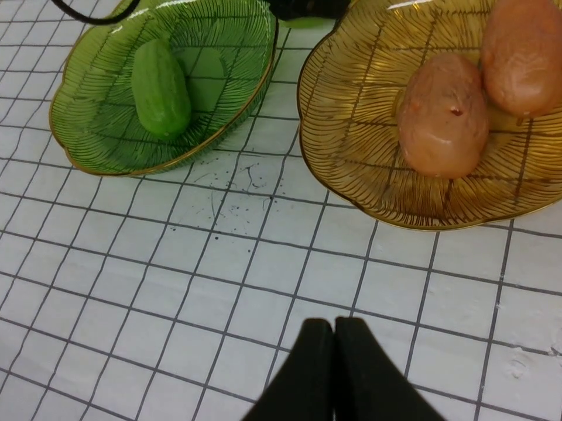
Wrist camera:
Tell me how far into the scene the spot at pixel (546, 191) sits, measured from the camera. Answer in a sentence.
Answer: Its depth is about 349 millimetres.
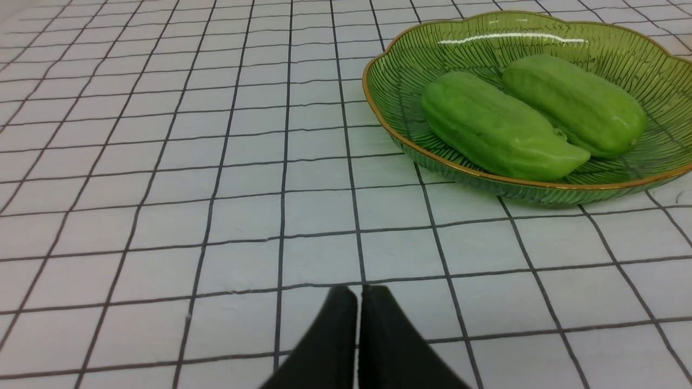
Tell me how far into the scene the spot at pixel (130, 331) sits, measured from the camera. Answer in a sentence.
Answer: Its depth is about 252 millimetres.
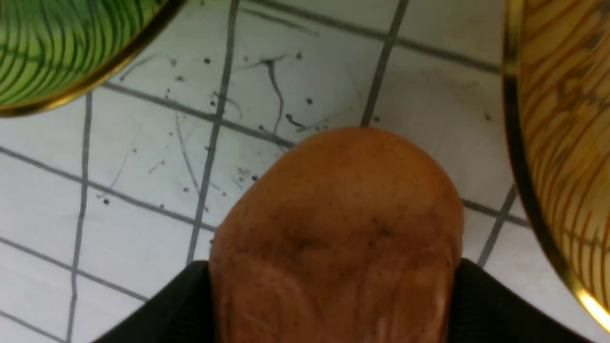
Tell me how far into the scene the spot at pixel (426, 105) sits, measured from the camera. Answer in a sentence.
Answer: Its depth is about 126 millimetres.
